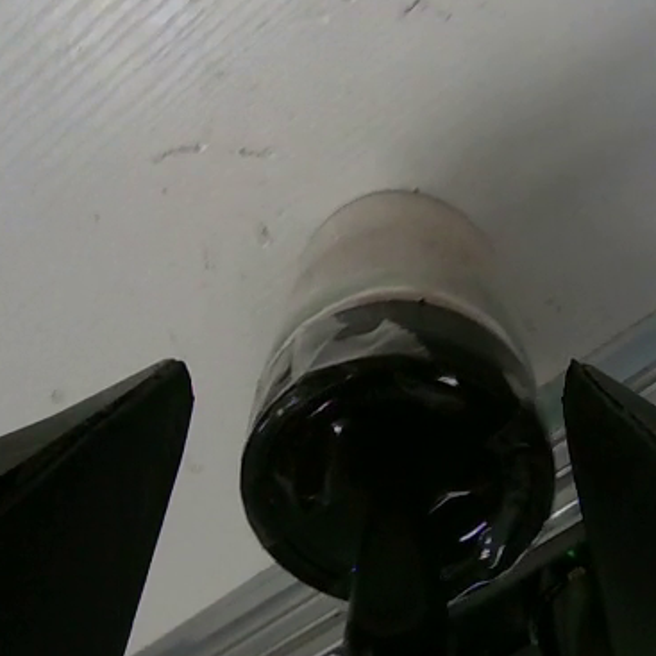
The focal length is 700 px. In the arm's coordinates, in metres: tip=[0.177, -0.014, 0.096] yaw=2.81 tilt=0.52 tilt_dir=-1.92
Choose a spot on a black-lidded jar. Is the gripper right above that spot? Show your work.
Black-lidded jar: pixel (395, 481)
Going straight down, the gripper lands at: (376, 378)
Gap right in the picture ≈ 0.004 m
Gap up in the picture ≈ -0.009 m
Picture right, in the arm's axes = (cos(yaw), sin(yaw)) = (cos(2.81), sin(2.81)) = (-0.946, 0.326)
Picture up, in the arm's axes = (-sin(yaw), cos(yaw)) = (-0.326, -0.946)
Move = gap right * picture right + gap up * picture up = 0.004 * (-0.946, 0.326) + (-0.009) * (-0.326, -0.946) = (-0.001, 0.010) m
Goal = tip + move = (0.177, -0.014) + (-0.001, 0.010) = (0.176, -0.004) m
Length of the move = sqrt((-0.001)^2 + 0.010^2) = 0.010 m
Lined up (within 0.02 m)? 0.010 < 0.02, so yes
